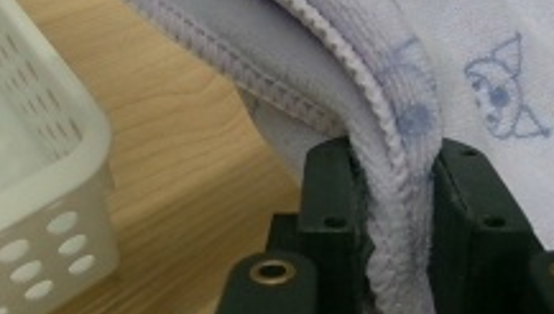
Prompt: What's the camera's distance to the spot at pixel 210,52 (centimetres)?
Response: 9.9 centimetres

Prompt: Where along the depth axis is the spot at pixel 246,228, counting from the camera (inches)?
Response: 9.4 inches

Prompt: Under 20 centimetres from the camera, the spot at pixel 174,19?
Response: Yes

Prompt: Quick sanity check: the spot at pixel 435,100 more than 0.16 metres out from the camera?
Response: No

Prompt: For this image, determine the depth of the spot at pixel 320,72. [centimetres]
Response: 9.2 centimetres

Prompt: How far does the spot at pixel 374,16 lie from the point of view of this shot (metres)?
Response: 0.091 metres

